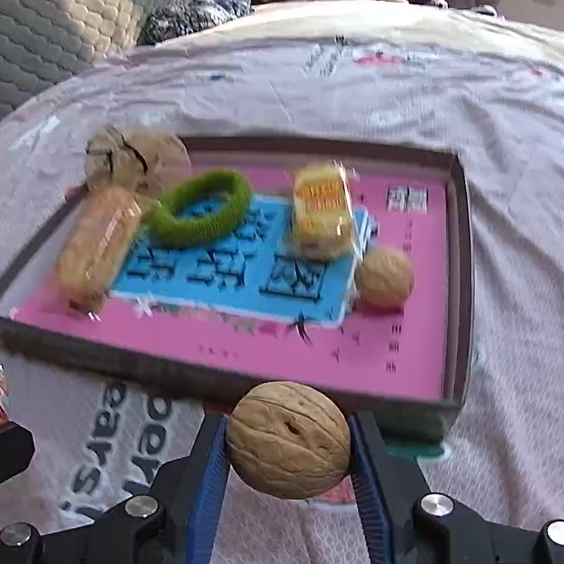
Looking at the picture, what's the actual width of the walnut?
32 millimeters.
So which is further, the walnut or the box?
The box.
